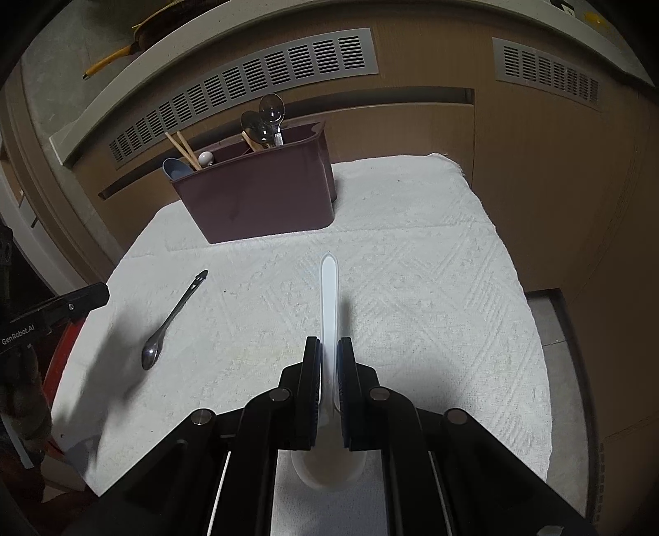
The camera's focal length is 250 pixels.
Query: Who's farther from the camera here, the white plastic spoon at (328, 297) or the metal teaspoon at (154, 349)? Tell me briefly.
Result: Probably the metal teaspoon.
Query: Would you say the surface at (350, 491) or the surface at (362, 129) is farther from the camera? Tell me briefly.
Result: It's the surface at (362, 129).
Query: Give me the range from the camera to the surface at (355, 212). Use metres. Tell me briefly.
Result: The surface at (355, 212) sits about 0.289 m away.
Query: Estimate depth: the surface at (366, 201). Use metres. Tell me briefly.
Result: About 0.299 m from the camera.
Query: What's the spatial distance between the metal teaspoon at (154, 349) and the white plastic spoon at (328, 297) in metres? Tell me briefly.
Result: Close to 0.208 m.
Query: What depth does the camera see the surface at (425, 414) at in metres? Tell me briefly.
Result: The depth is 0.069 m.
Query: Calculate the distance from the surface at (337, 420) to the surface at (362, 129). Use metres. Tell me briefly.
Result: Roughly 0.395 m in a straight line.
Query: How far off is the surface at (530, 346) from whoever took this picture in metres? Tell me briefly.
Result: 0.139 m.
